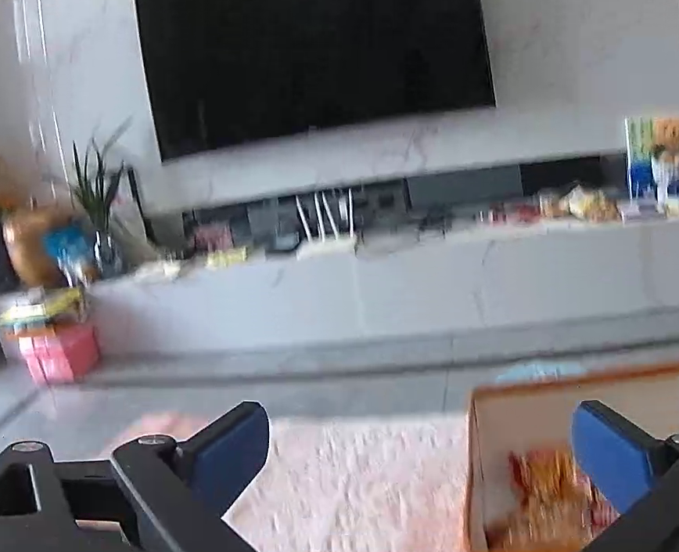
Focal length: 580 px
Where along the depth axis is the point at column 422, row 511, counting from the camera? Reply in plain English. The point at column 422, row 511 appears at a camera distance of 0.51 m.
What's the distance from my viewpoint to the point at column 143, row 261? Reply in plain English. In this image, the depth of the point at column 143, row 261 is roughly 2.19 m.
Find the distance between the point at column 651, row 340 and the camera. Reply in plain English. Relative to the camera, the point at column 651, row 340 sits at a depth of 1.48 m.
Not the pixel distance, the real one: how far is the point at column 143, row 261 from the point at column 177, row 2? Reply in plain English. Measured in 3D, the distance from the point at column 143, row 261 to the point at column 177, row 2 is 0.97 m.
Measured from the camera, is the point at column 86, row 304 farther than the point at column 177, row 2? Yes
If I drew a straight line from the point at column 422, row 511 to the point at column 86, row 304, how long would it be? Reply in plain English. The vector from the point at column 422, row 511 to the point at column 86, row 304 has a length of 1.91 m.
